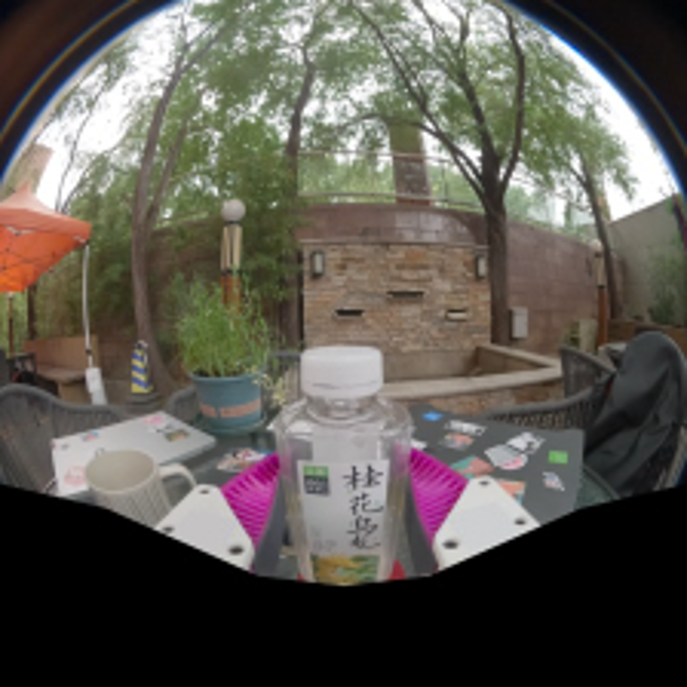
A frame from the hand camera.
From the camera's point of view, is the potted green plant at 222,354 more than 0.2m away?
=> Yes
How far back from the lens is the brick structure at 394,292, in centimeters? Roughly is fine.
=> Somewhere near 331cm.
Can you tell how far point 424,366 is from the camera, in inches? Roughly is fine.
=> I'd estimate 135in.
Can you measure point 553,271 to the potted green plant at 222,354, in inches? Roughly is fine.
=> About 203in, straight-line.
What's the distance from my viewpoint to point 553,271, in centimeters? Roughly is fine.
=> 352cm.
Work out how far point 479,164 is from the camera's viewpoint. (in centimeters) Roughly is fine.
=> Estimated at 295cm.
